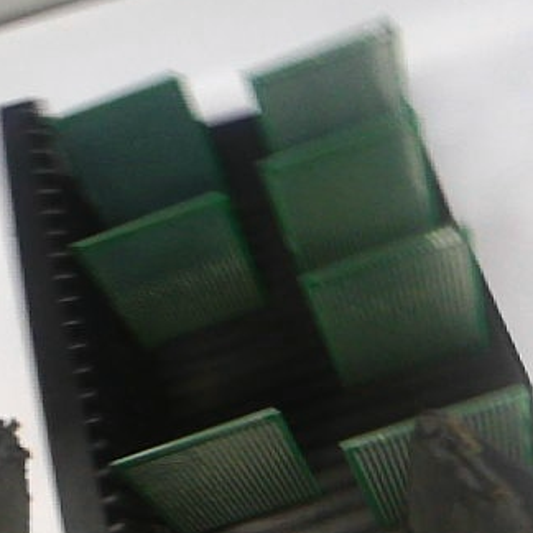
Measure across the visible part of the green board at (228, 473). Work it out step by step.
Real size: about 5.9 cm
Edges: (147, 501), (298, 450)
Size in the image = sqrt((298 - 147)^2 + (501 - 450)^2) = 159 px
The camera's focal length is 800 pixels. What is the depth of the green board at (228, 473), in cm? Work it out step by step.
Depth = focal length * real size / size in the image = 800 * 5.9 / 159 = 29.7 cm
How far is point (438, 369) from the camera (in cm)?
33.1
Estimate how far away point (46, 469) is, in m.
0.369
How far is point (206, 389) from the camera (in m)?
0.347
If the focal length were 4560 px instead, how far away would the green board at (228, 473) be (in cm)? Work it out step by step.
Depth = focal length * real size / size in the image = 4560 * 5.9 / 159 = 169.2 cm
